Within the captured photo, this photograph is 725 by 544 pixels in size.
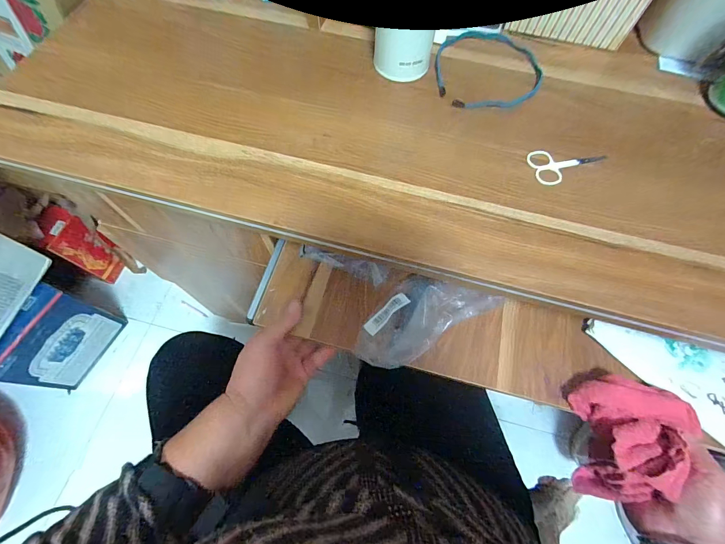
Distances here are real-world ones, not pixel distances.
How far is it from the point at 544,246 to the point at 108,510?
0.407m

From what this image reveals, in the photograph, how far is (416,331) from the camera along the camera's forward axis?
35.3 cm

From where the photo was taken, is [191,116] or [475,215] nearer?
[475,215]

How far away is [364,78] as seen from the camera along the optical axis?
1.313 ft

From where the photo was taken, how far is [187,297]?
3.513 ft

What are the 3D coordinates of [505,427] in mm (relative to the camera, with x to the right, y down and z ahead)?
(402, 436, 950)

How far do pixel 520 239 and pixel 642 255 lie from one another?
11.0 centimetres

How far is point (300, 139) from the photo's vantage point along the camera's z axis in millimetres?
354

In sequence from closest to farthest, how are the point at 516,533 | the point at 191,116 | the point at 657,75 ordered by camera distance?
the point at 516,533, the point at 191,116, the point at 657,75

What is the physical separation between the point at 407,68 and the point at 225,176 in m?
0.232

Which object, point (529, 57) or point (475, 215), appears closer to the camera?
point (475, 215)

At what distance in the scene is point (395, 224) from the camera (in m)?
0.315

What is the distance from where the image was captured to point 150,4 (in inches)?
17.65

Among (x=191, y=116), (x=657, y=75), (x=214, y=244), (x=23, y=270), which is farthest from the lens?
(x=214, y=244)

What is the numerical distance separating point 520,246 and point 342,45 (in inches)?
12.78

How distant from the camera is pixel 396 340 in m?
0.349

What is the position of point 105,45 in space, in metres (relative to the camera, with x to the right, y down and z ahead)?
(-0.316, -0.278, 0.415)

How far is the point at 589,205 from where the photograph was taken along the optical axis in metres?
0.331

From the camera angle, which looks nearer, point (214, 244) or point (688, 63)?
point (688, 63)

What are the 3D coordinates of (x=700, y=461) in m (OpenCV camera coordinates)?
(0.298, 0.167, 0.298)

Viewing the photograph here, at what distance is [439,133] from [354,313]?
215 millimetres

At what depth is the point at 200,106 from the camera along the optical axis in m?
0.380

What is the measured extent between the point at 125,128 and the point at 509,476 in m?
0.590
